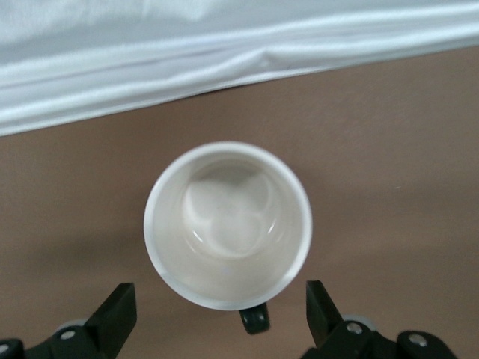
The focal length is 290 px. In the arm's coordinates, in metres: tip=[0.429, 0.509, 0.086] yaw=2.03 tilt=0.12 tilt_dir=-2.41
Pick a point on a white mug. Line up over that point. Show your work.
White mug: at (228, 228)
Where the gripper would land: (230, 252)
Offset right in the picture ≈ -0.001 m
Offset up in the picture ≈ 0.021 m
Picture right, in the arm's axes = (cos(yaw), sin(yaw)) = (cos(2.03), sin(2.03)) = (-0.443, 0.896)
Picture up, in the arm's axes = (-sin(yaw), cos(yaw)) = (-0.896, -0.443)
Move = offset right × picture right + offset up × picture up = -0.001 × (-0.443, 0.896) + 0.021 × (-0.896, -0.443) = (-0.018, -0.010) m
Target = tip + move = (0.429, 0.509) + (-0.018, -0.010) = (0.411, 0.499) m
Length of the move = √((-0.018)² + (-0.010)²) = 0.021 m
Lined up before the move (within 0.02 m)? 0.021 ≥ 0.02, so no
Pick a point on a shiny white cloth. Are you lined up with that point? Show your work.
Shiny white cloth: at (78, 60)
Where the gripper would land: (230, 252)
Offset right in the picture ≈ -0.119 m
Offset up in the picture ≈ 0.158 m
Picture right, in the arm's axes = (cos(yaw), sin(yaw)) = (cos(2.03), sin(2.03)) = (-0.443, 0.896)
Picture up, in the arm's axes = (-sin(yaw), cos(yaw)) = (-0.896, -0.443)
Move = offset right × picture right + offset up × picture up = -0.119 × (-0.443, 0.896) + 0.158 × (-0.896, -0.443) = (-0.089, -0.177) m
Target = tip + move = (0.429, 0.509) + (-0.089, -0.177) = (0.340, 0.332) m
Length of the move = √((-0.089)² + (-0.177)²) = 0.198 m
Lined up (within 0.02 m)? 0.198 ≥ 0.02, so no
